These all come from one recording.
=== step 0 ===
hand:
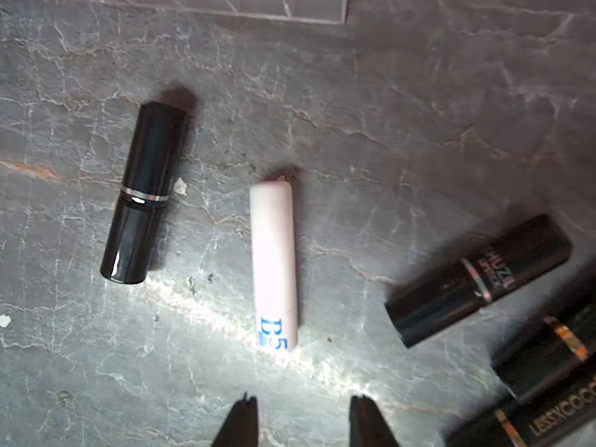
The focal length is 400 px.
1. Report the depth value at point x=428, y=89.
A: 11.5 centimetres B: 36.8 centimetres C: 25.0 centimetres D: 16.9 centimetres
D
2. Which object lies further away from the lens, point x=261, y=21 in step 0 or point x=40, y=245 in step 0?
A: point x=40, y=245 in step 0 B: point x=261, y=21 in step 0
A
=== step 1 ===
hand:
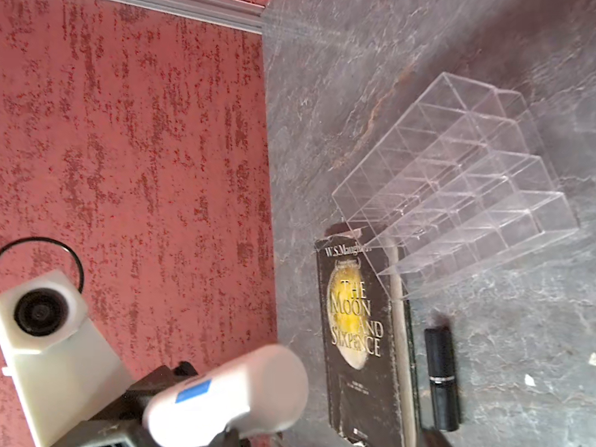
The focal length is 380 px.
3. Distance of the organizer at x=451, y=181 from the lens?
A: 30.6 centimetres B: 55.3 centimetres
A
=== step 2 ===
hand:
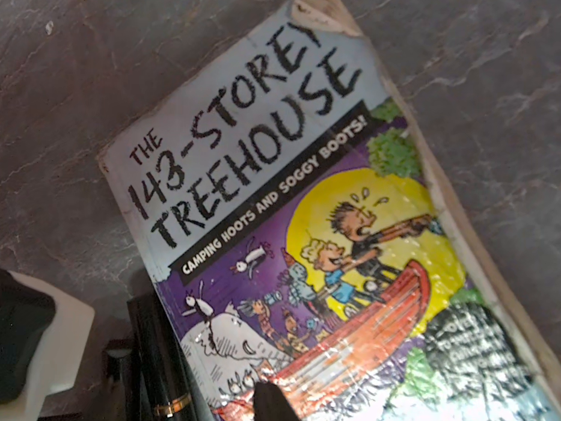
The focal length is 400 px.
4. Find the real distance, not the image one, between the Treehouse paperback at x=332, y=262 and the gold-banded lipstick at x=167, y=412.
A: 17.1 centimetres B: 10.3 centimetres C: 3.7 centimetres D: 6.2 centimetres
B
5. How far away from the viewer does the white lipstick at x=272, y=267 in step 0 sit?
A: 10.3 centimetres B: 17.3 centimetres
B
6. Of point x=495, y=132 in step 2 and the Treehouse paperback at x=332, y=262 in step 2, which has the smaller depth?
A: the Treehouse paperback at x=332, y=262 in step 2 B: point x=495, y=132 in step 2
A
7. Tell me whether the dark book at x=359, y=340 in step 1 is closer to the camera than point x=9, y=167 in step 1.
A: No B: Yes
B
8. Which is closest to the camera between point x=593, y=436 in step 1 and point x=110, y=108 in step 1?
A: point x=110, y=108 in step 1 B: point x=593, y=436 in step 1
B
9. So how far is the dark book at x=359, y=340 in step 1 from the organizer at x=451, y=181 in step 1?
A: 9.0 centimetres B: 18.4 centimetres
B
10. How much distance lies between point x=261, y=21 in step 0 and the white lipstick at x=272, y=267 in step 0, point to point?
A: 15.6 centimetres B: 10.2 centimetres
B
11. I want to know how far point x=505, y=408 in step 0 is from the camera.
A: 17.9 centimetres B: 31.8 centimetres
A
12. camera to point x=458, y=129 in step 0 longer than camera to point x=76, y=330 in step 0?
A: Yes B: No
B
